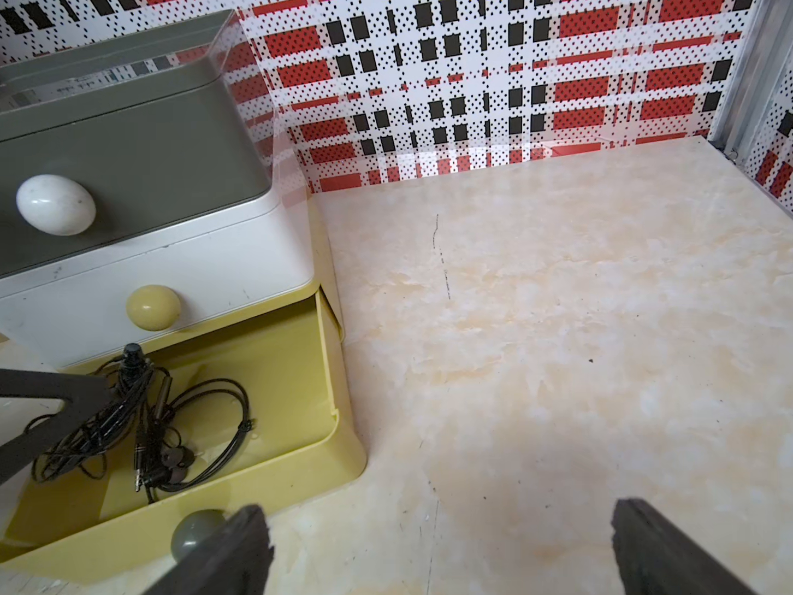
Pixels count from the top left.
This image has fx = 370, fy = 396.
- what side of the drawer seen at (236, 265) is the gripper on, horizontally speaking, in this image?
= right
- To reach the yellow knob seen at (153, 304), which vertical direction in the picture must the white knob seen at (54, 203) travel?
= down
- As the image shows it, is the drawer seen at (236, 265) left or right of the white knob seen at (54, 203)?
= right
- In the frame, are the gripper jaws left or right of the yellow knob seen at (153, 304)?
= right
